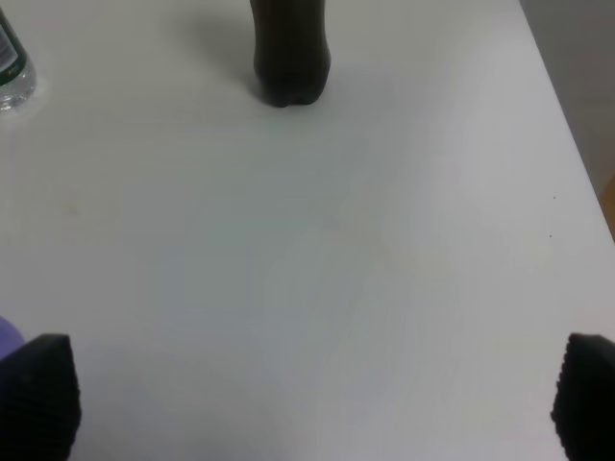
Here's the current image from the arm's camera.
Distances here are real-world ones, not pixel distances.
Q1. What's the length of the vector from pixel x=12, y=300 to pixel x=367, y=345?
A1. roughly 239 millimeters

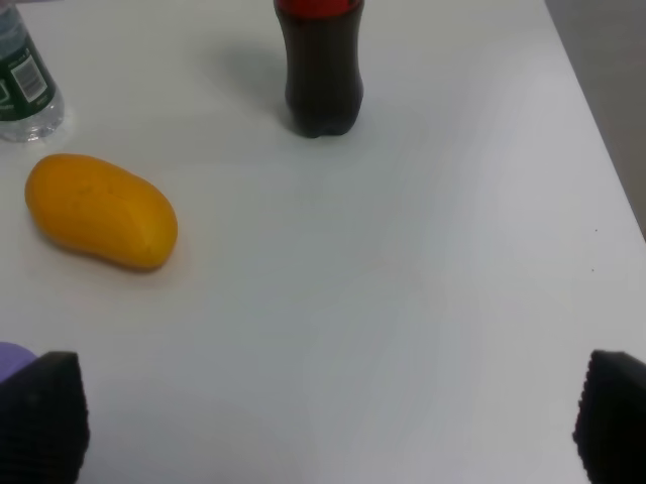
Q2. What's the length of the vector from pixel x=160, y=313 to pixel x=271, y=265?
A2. roughly 81 millimeters

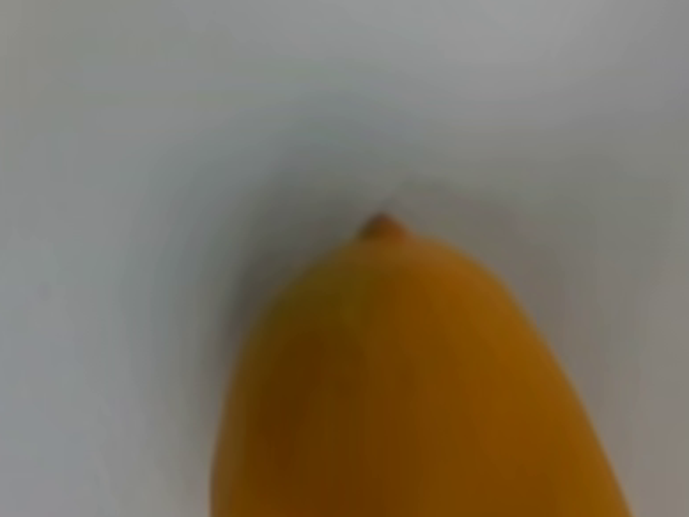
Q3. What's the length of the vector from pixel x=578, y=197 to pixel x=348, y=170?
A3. roughly 47 millimeters

